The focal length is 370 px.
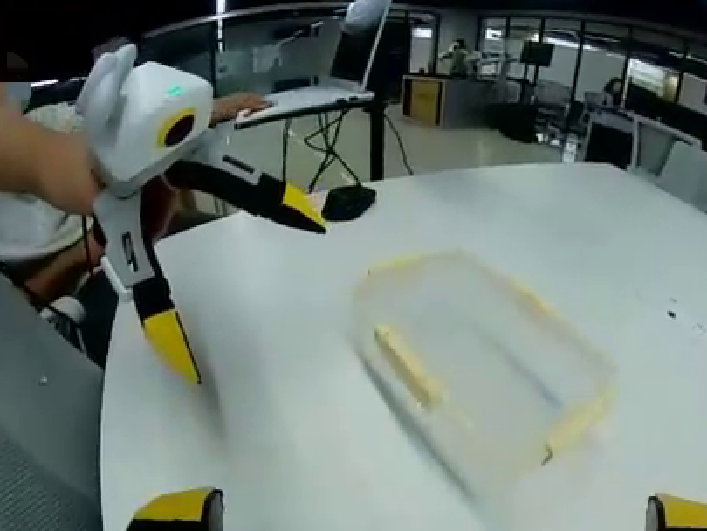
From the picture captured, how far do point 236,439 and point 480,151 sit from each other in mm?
3790

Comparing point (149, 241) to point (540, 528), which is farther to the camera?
point (149, 241)

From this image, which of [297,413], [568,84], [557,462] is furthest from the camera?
[568,84]

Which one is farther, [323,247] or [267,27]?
[267,27]

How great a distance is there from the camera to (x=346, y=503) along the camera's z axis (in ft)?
0.632

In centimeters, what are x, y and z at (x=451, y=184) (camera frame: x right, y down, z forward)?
(17.0, -14.9, 63.5)

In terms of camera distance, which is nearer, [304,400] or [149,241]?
[149,241]

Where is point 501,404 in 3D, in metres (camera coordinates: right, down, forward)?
(0.109, 0.103, 0.244)

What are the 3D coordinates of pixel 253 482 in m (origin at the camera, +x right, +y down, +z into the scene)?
(-0.073, 0.139, 0.209)

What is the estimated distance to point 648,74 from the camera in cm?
321.0

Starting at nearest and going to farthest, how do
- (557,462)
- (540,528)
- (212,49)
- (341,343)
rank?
(540,528) < (557,462) < (341,343) < (212,49)

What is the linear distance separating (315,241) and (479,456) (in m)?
0.338

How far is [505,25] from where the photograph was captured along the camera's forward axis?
4.707 meters

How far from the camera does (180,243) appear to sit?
0.524m

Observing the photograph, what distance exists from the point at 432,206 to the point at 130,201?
1.438 feet

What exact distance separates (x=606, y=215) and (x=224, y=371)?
24.70 inches

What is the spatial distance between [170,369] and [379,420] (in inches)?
7.92

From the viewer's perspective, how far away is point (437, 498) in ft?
0.618

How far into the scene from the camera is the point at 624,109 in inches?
124.26

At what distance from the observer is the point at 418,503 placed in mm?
187

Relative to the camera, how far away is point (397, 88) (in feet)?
16.463

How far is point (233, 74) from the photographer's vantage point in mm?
4770

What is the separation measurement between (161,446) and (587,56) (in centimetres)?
585.2
